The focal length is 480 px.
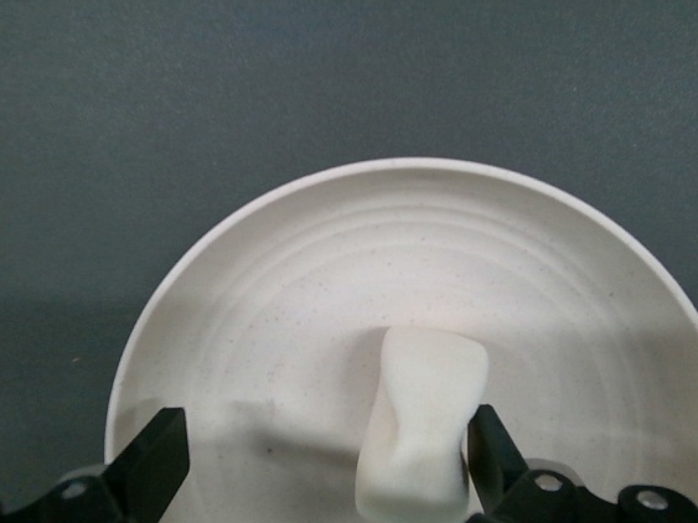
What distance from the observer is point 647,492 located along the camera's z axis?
3.87 inches

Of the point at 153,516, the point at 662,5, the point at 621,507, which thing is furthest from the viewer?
the point at 662,5

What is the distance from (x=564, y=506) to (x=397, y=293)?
0.088 m

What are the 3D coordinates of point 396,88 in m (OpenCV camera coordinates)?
(0.017, -0.060, 0.167)

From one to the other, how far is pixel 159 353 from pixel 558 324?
13.8 centimetres

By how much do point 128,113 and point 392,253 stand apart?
0.356 ft

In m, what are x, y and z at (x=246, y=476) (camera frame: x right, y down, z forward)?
(-0.038, 0.080, 0.179)

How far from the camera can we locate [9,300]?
18.7cm

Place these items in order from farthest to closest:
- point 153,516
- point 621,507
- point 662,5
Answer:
point 662,5, point 153,516, point 621,507

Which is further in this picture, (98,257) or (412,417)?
(98,257)

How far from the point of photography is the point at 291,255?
0.554 feet

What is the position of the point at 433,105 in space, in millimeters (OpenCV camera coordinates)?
(30, -54, 166)

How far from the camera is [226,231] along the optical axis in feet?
0.499

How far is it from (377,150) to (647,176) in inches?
3.71

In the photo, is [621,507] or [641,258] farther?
[641,258]

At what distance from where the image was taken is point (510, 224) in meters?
0.159

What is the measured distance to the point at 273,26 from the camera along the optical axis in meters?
0.168

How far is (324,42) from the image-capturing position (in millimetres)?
167

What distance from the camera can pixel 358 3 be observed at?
16.4cm

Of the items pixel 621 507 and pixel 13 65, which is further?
pixel 13 65

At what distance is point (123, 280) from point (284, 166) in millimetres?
75

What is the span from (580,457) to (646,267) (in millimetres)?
75

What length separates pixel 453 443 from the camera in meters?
0.139
